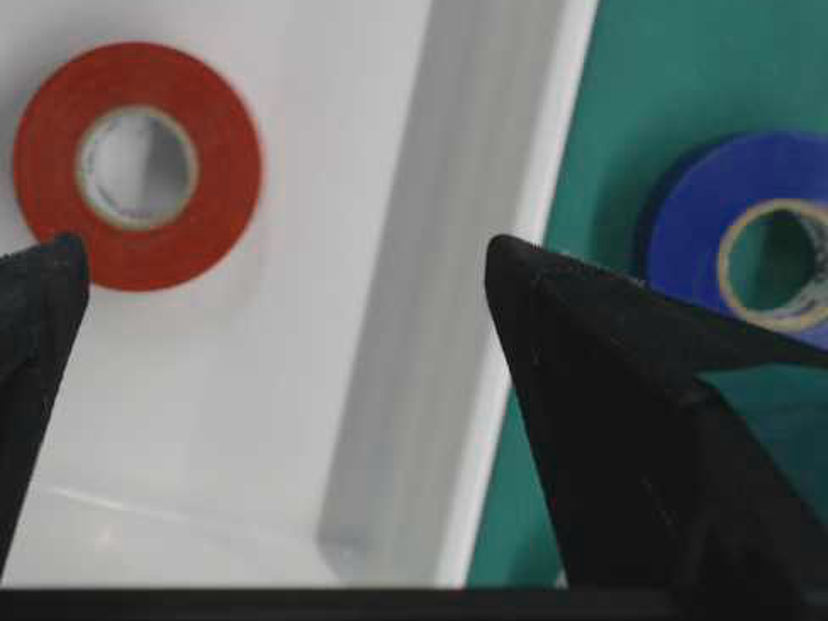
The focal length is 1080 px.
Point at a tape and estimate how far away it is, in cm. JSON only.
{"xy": [136, 150], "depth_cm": 33.1}
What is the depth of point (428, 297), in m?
0.330
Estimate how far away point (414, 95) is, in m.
0.327
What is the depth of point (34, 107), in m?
0.314
